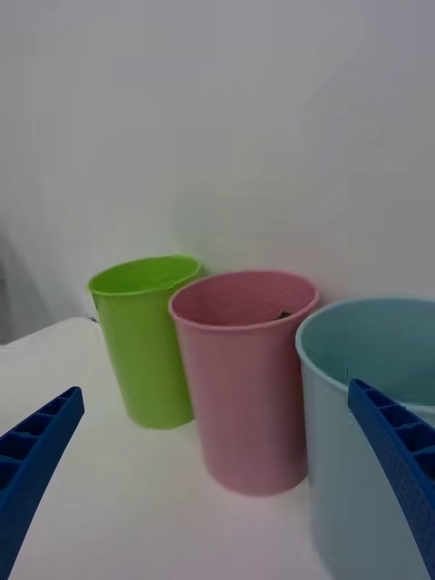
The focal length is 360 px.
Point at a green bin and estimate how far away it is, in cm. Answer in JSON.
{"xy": [146, 340], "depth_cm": 48.0}
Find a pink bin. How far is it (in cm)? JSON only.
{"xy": [246, 381], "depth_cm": 35.1}
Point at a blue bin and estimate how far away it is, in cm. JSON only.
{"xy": [346, 462], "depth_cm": 25.8}
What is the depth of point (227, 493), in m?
0.421
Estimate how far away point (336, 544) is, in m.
0.305
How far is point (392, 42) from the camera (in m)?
0.295
